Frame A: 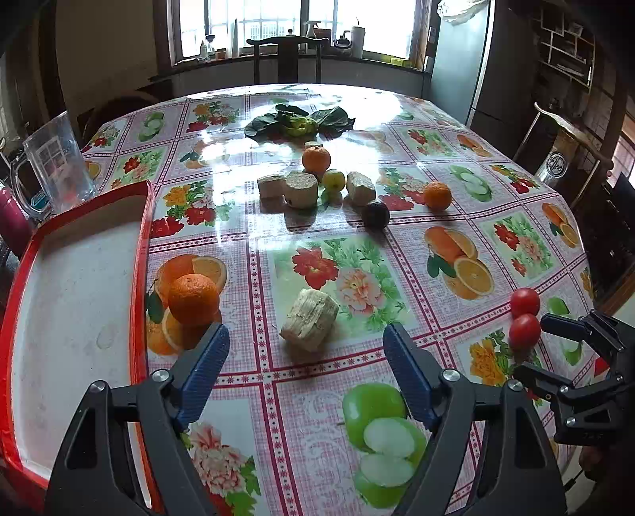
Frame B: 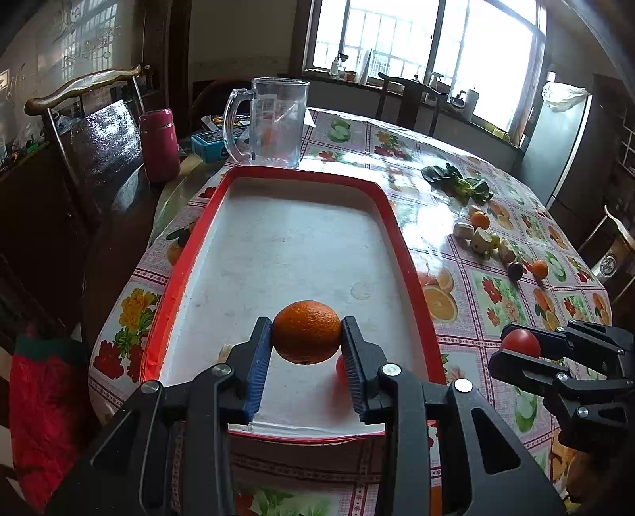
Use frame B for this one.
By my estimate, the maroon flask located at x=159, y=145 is 0.334 metres from the camera.
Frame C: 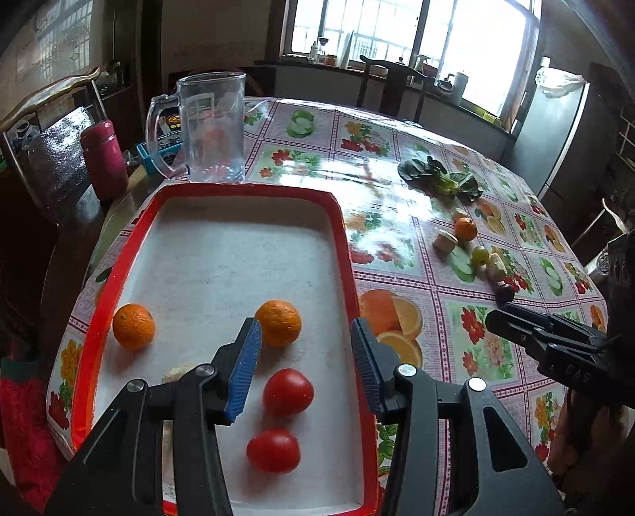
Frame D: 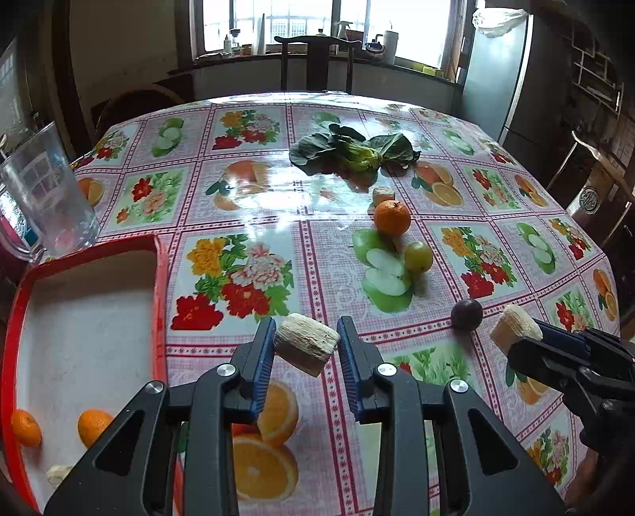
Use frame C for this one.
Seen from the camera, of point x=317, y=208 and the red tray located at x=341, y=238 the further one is point x=317, y=208.
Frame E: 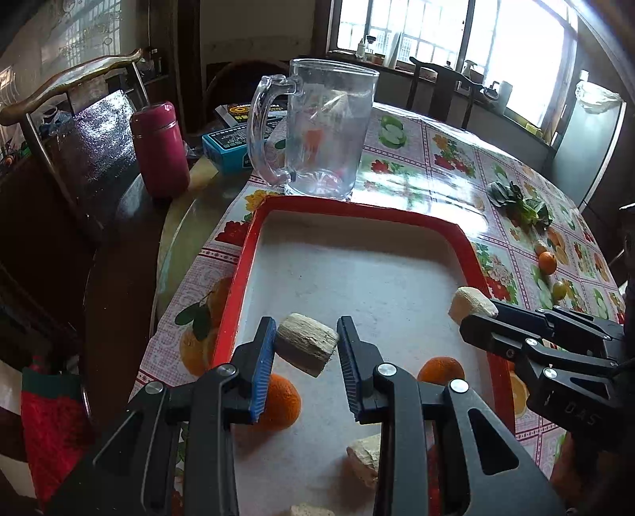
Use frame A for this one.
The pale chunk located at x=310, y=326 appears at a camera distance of 0.137 metres.
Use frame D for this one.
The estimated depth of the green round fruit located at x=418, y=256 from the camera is 0.184 metres.
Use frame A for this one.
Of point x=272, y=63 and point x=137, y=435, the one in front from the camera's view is point x=137, y=435.
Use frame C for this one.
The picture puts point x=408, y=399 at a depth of 0.063 metres.
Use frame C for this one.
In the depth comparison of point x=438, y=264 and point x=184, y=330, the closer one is point x=184, y=330.
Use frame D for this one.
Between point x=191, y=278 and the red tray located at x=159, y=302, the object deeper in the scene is point x=191, y=278.
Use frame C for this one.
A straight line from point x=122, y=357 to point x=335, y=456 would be 0.177 metres long.
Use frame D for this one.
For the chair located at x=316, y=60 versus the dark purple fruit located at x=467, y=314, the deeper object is the chair.
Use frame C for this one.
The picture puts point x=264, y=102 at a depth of 0.413 metres.
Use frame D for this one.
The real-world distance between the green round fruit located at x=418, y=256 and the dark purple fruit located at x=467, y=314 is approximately 0.063 metres.
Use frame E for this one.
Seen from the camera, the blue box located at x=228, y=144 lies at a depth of 0.278 metres.
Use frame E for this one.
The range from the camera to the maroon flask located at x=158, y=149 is 0.246 metres.
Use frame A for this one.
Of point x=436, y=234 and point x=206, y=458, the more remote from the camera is point x=436, y=234.
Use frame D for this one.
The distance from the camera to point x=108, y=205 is 0.241 metres.
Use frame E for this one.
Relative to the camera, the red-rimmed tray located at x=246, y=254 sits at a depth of 0.179 metres.
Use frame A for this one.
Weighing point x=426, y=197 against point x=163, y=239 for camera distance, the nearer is point x=163, y=239.
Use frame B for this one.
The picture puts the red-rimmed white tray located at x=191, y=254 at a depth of 0.202 metres.
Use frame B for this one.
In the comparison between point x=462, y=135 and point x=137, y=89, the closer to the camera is point x=137, y=89.
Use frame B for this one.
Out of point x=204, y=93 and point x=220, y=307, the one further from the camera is point x=204, y=93.
